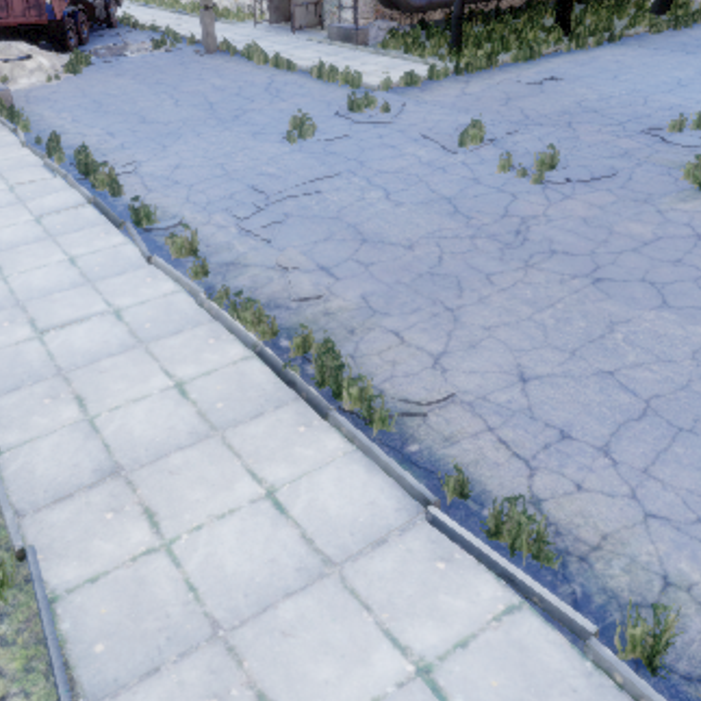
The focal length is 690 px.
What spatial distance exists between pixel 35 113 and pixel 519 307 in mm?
14860

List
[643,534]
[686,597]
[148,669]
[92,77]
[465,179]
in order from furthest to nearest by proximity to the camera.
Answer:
1. [92,77]
2. [465,179]
3. [643,534]
4. [686,597]
5. [148,669]

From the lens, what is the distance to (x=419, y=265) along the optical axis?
9.88 m

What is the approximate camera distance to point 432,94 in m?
18.0

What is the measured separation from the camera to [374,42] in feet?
80.1

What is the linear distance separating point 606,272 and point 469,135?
18.6ft

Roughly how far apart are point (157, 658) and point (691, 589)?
3.91 metres

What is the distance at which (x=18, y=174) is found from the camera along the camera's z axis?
1339cm

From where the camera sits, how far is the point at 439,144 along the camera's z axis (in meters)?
14.2

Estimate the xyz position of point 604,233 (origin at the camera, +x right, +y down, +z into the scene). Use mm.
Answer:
(3704, -1766, 10698)

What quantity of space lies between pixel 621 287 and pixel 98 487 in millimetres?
6851

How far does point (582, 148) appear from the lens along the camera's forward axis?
1401 cm

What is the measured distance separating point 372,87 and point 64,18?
13.3m

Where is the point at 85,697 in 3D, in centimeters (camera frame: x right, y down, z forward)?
(-174, 225, 447)

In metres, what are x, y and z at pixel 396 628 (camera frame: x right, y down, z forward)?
(0.30, 1.98, 5.14)

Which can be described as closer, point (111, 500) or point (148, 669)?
point (148, 669)

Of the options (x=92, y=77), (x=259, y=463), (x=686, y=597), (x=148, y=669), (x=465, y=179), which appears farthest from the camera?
(x=92, y=77)

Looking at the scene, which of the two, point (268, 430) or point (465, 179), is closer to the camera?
point (268, 430)

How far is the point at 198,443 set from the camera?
6738mm

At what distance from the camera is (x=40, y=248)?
415 inches

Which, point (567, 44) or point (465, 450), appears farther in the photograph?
point (567, 44)

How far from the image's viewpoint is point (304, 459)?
6583mm

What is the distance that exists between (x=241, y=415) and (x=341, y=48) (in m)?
20.0
